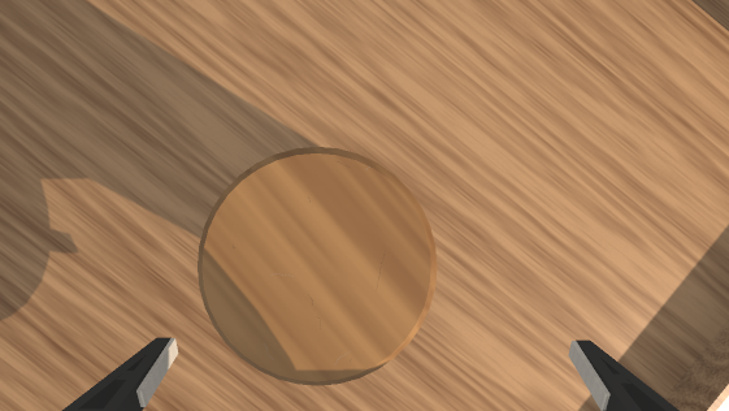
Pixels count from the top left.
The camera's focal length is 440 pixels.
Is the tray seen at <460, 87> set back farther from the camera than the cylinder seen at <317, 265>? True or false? True.
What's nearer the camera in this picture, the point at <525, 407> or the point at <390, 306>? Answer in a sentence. For the point at <525, 407> versus the point at <390, 306>, closer to the camera is the point at <390, 306>.
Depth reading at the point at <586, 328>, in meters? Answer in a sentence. The picture puts the point at <586, 328> at a depth of 0.151m.
